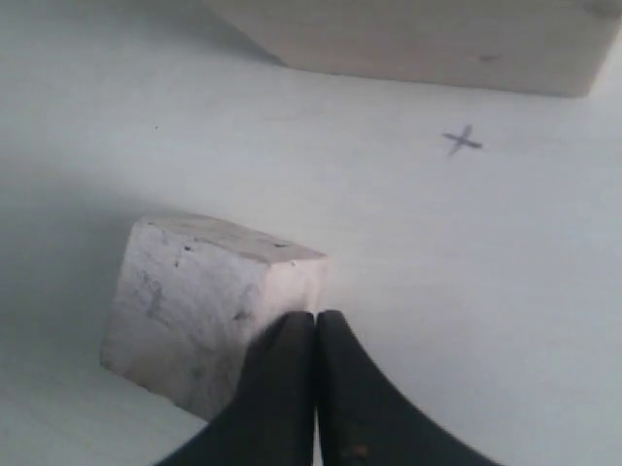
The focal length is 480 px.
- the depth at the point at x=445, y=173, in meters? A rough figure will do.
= 0.13
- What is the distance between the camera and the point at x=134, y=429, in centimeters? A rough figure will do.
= 17
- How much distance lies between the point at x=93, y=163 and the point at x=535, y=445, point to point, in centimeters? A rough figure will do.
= 17
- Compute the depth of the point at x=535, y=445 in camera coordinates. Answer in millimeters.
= 120
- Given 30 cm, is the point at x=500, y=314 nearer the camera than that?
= yes
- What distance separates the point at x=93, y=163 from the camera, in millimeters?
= 179
